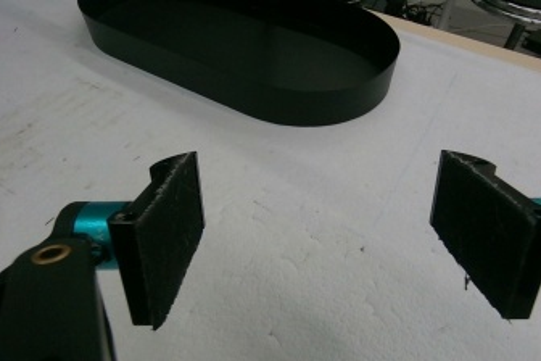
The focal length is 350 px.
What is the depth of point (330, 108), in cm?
24.0
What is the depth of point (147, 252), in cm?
7.5
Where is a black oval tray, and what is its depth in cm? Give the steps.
Pixel: (290, 60)
Endpoints: (126, 62), (395, 62)
Span in the image = 395 − 126 = 269 px
Physical span ≈ 22.3 cm
Distance from the camera = focal length × physical span ÷ span in the image = 350 × 22.3 ÷ 269 = 29.0 cm
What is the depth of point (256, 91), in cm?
23.5
